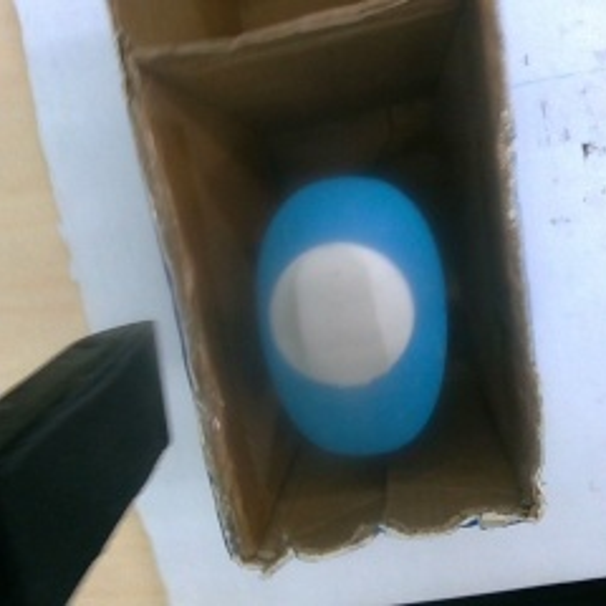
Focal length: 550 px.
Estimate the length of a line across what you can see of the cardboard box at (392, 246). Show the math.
Physical size ≈ 9.7 cm
Edge pixels: (175, 286), (515, 225)
Size in pixels = √((515 - 175)² + (286 - 225)²) = 345 px
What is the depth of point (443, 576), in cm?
34.1
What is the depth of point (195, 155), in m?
0.181
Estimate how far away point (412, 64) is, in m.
0.210
